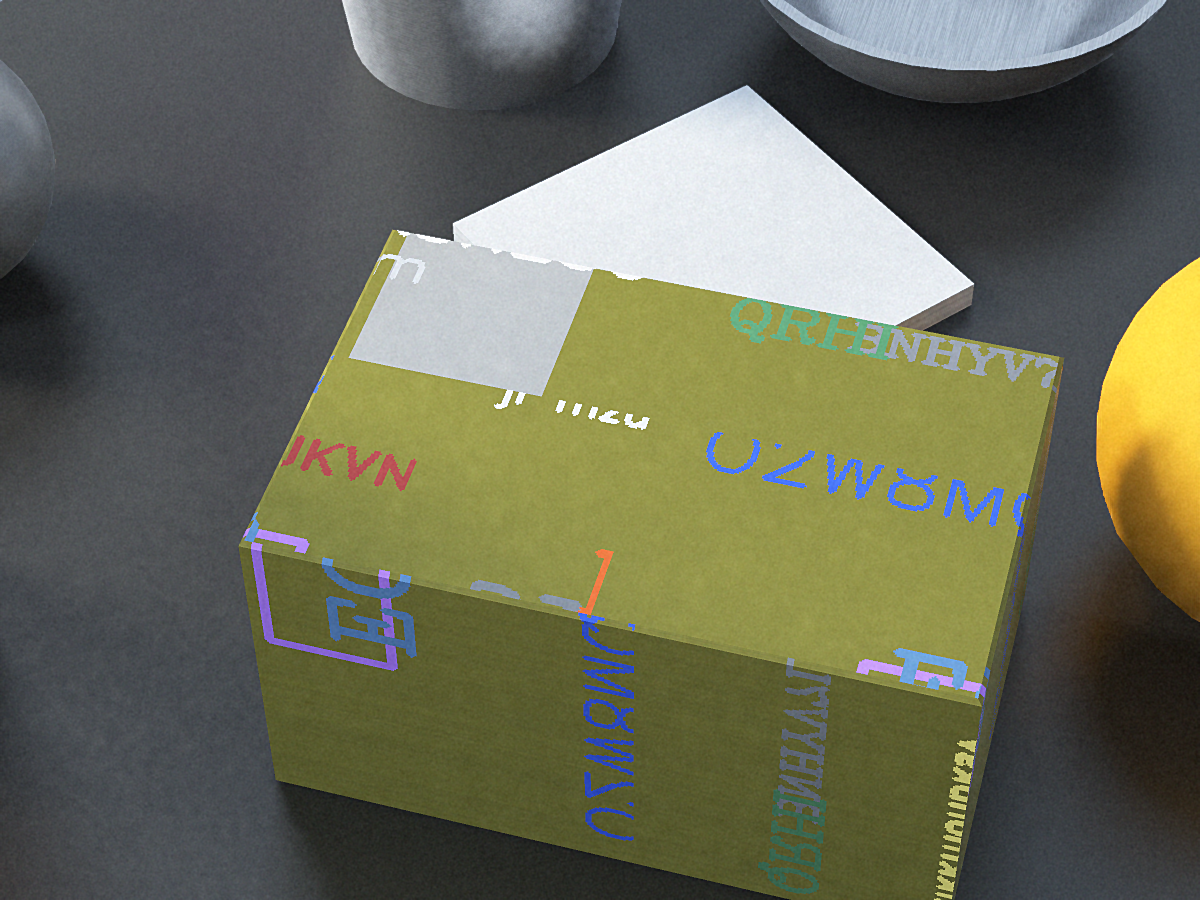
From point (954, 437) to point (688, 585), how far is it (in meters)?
0.055

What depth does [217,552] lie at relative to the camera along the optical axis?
20.94 inches

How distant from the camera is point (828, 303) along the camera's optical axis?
0.568 metres

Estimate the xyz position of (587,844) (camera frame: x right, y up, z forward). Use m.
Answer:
(-0.002, -0.069, 0.482)

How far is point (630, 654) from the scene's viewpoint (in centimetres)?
43.9

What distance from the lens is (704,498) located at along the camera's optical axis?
0.452 metres

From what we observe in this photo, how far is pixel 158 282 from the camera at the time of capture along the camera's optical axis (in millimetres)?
583

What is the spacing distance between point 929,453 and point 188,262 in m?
0.195

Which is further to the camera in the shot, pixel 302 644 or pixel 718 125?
pixel 718 125

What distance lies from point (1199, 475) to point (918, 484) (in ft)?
0.177

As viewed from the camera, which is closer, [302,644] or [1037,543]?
[302,644]

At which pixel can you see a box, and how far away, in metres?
(651,571), 0.442 metres

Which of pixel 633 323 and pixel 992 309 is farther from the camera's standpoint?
pixel 992 309

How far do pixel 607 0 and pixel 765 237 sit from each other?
7.2 cm

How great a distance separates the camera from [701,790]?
46.1 cm

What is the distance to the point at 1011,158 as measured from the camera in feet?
1.992

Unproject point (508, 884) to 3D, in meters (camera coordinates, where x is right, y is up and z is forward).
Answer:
(-0.016, -0.076, 0.480)

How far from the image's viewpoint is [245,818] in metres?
0.490
